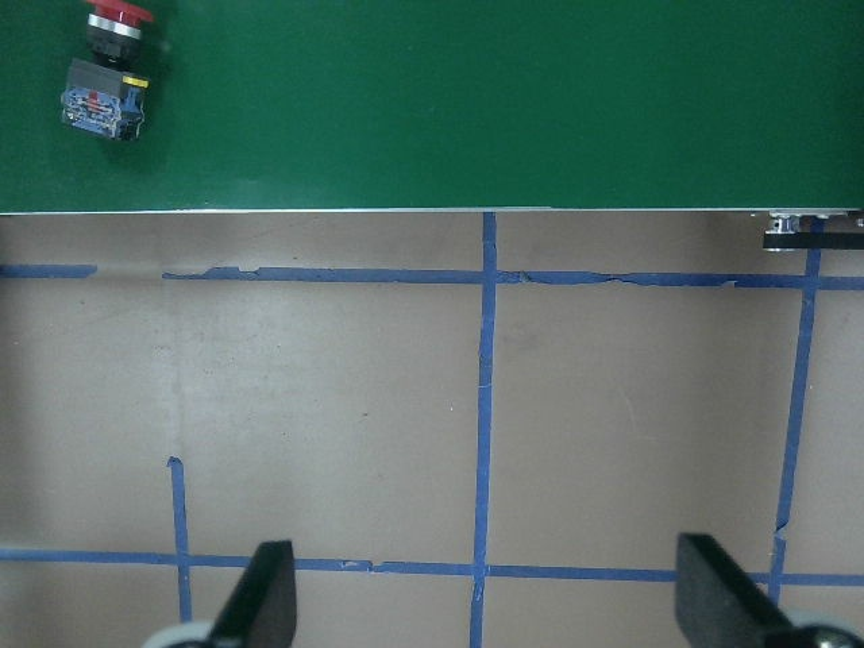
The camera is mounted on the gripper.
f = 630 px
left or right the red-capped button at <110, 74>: Left
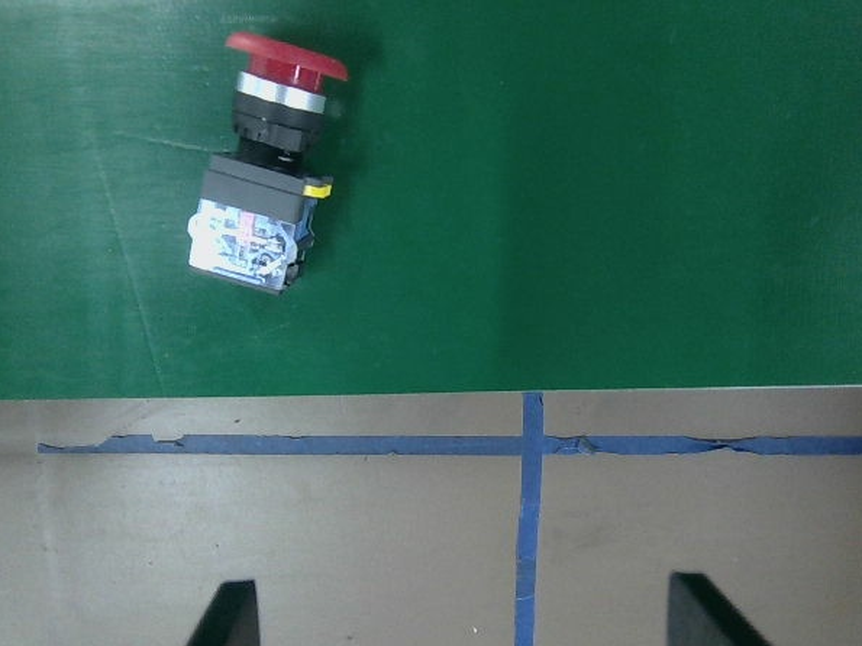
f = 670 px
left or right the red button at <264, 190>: Left
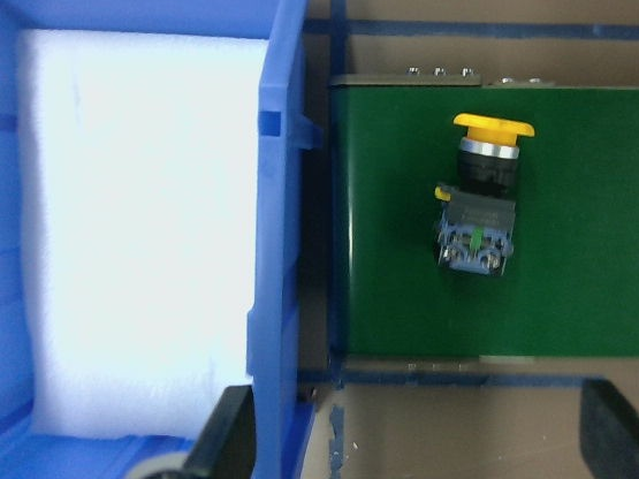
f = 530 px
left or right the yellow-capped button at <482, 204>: Right
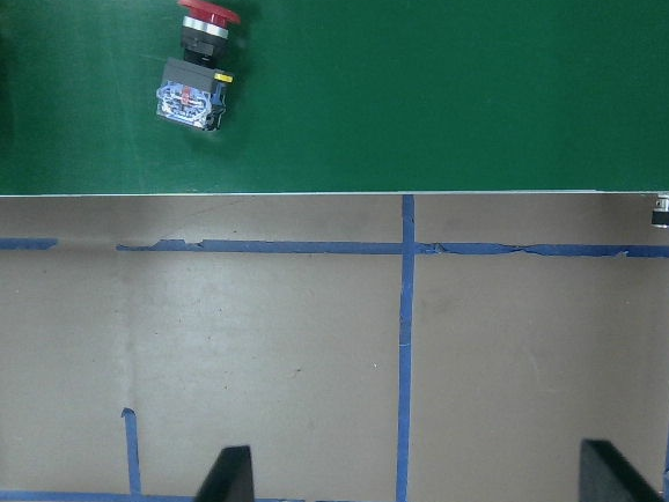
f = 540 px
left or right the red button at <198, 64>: Left
